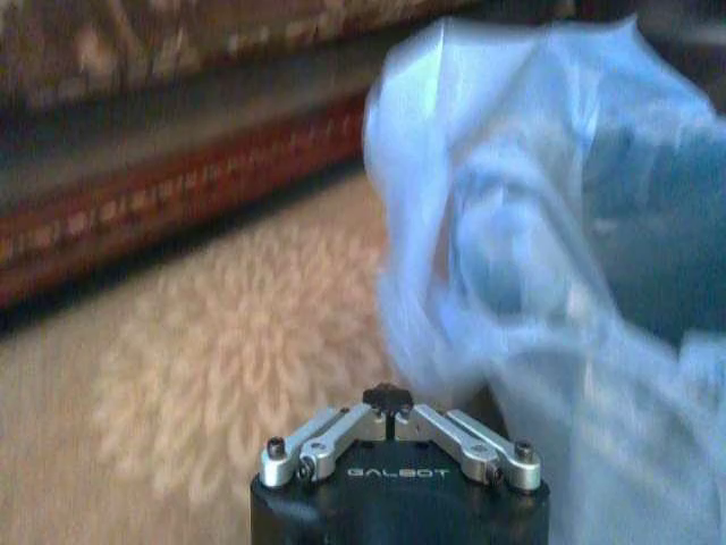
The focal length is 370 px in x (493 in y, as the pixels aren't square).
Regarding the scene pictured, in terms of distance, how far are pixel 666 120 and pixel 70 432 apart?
0.63 m

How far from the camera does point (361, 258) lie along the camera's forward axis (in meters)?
0.65

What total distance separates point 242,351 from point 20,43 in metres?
0.34

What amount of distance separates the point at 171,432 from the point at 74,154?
30.7cm

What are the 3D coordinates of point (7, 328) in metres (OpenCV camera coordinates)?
(-0.554, 0.059, 0.564)

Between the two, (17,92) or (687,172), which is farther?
(17,92)

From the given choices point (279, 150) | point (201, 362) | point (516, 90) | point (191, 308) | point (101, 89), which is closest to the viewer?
point (516, 90)

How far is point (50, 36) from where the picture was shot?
1.261 feet

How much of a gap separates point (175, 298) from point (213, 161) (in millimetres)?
178

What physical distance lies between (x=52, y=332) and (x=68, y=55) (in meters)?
0.33

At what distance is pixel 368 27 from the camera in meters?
0.62

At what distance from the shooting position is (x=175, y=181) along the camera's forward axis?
57.1 centimetres

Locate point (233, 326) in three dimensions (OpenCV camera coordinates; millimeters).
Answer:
(-202, 55, 551)

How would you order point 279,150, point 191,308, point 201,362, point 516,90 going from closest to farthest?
point 516,90, point 201,362, point 191,308, point 279,150

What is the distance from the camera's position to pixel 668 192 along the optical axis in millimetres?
245

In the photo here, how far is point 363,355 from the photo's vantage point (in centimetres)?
50.4

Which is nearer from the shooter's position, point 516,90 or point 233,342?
point 516,90

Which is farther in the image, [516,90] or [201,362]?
[201,362]

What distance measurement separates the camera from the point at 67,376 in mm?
500

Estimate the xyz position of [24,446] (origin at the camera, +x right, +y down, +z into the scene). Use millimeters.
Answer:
(-404, 149, 432)

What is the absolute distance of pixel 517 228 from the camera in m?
0.17

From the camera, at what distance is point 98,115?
1.593ft

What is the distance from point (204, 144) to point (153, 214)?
0.367 ft
